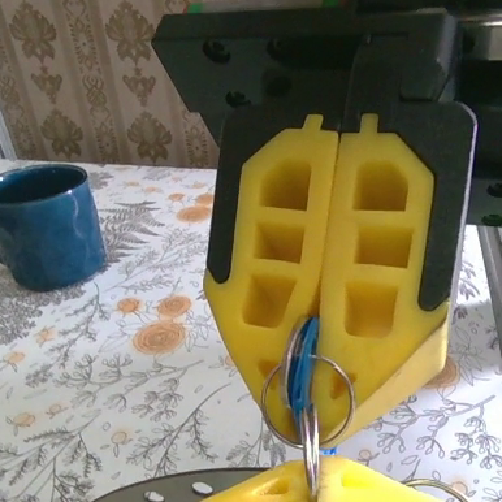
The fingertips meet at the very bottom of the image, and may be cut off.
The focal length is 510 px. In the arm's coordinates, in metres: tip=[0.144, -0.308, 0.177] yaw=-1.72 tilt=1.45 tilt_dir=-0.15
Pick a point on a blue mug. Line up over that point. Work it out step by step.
Blue mug: at (37, 208)
Where the gripper would land: below the picture
Offset right in the picture: about -0.214 m
Offset up in the picture: about 0.309 m
Picture right, in the arm's axes = (cos(yaw), sin(yaw)) = (cos(-1.72), sin(-1.72)) = (-0.149, -0.989)
Picture up, in the arm's axes = (-sin(yaw), cos(yaw)) = (0.989, -0.149)
Move = offset right * picture right + offset up * picture up = -0.214 * (-0.149, -0.989) + 0.309 * (0.989, -0.149) = (0.337, 0.166) m
Goal = tip + move = (0.144, -0.308) + (0.337, 0.166) = (0.481, -0.142) m
Distance to move = sqrt(0.337^2 + 0.166^2) = 0.376 m
Lined up to begin with (within 0.02 m)? 0.376 >= 0.02, so no
